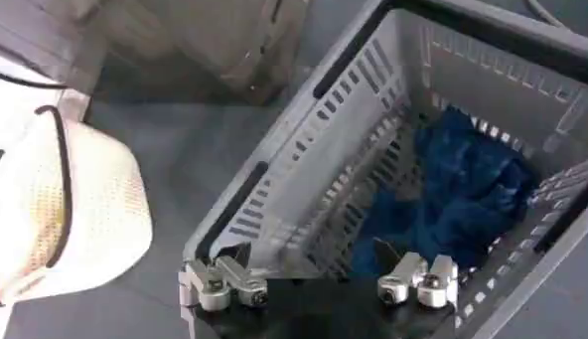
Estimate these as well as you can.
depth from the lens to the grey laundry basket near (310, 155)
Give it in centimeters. Estimated at 43.7 centimeters.
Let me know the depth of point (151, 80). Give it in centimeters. Close to 63.6 centimeters.
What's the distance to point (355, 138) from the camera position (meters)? Somewhere near 0.474 meters.
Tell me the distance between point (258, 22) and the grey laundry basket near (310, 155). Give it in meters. ~0.241 meters
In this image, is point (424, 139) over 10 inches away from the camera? yes
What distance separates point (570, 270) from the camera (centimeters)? I'd estimate 40.5 centimeters.
